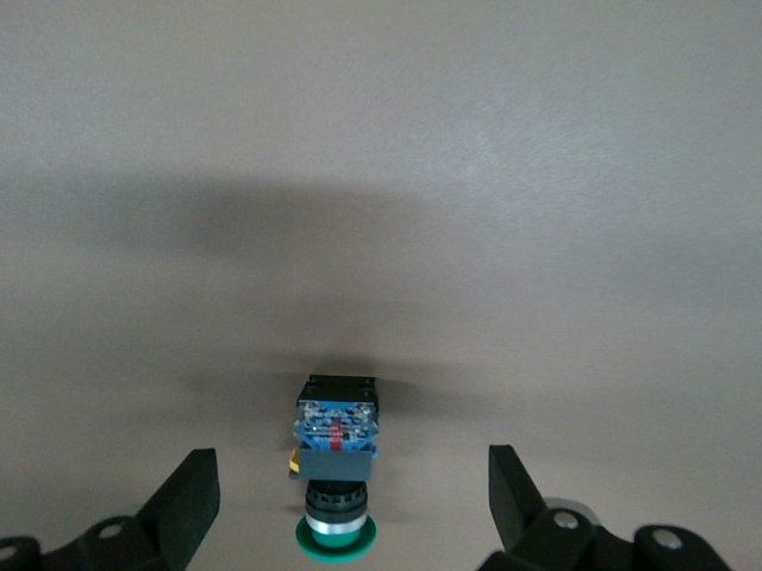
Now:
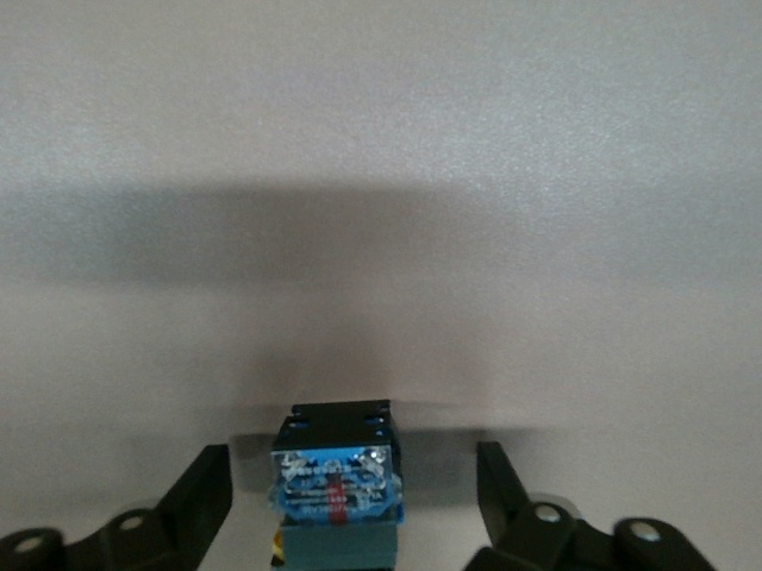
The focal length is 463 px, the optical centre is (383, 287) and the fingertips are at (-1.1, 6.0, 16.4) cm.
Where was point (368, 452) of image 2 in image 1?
[359, 406]
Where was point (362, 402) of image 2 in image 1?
[356, 377]
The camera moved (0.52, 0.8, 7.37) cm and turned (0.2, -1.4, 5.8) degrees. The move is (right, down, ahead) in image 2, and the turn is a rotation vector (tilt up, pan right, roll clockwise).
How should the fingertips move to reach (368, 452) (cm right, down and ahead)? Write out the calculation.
Match in image 1: (359, 406)
Lens distortion: small
With the camera's turn undone = (359, 406) rotated by (-0.2, 1.4, -5.8) degrees = (383, 409)
Shift in y = 409 - 452 = -43 px
Pixels from centre = 409 - 287 = 122 px
Depth = (focal length * move down - pixels from centre * move ahead) / shift = (463 * 0.8 - 122 * 7.37) / (-43) = (370.4 - 899.14) / (-43) = -528.74 / (-43) = 12.3 cm
Right of the camera = (x - centre x) * depth / focal length = (368 - 383) * 12.3 / 463 = -0.4 cm
Down from the camera = (y - centre y) * depth / focal length = (452 - 287) * 12.3 / 463 = 4.4 cm
From the fingertips = (right, down, depth) - fingertips = (-0.4, 4.4, 12.3) - (-1.1, 6.0, 16.4) = (0.7, -1.6, -4.1) cm
Between the fingers? no
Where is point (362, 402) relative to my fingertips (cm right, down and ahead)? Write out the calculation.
Match in image 1: (356, 377)
Lens distortion: small
With the camera's turn undone = (356, 377) rotated by (-0.2, 1.4, -5.8) degrees = (377, 380)
Shift in y = 380 - 402 = -22 px
Pixels from centre = 380 - 287 = 93 px
Depth = (focal length * move down - pixels from centre * move ahead) / shift = (463 * 0.8 - 93 * 7.37) / (-22) = (370.4 - 685.41) / (-22) = -315.01 / (-22) = 14.3 cm
Right of the camera = (x - centre x) * depth / focal length = (362 - 383) * 14.3 / 463 = -0.6 cm
Down from the camera = (y - centre y) * depth / focal length = (402 - 287) * 14.3 / 463 = 3.6 cm
From the fingertips = (right, down, depth) - fingertips = (-0.6, 3.6, 14.3) - (-1.1, 6.0, 16.4) = (0.5, -2.4, -2.1) cm
Between the fingers? no
